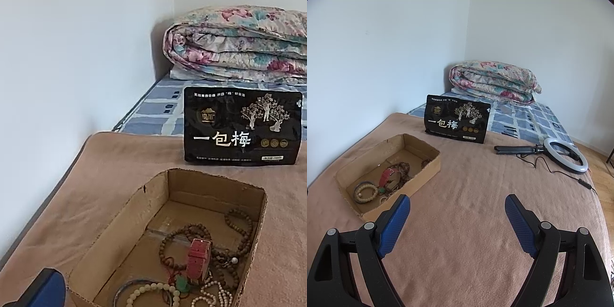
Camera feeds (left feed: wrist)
Operator: Confirm or deny: the black snack bag seen at 242,126 is wider than 7 cm. Yes or no?
Robot: Yes.
Operator: I'm trying to figure out if the black snack bag seen at 242,126 or the red watch seen at 198,260 is closer to the camera. Which? Use a full sentence.
Robot: In the depth comparison of the black snack bag seen at 242,126 and the red watch seen at 198,260, the closer one is the red watch.
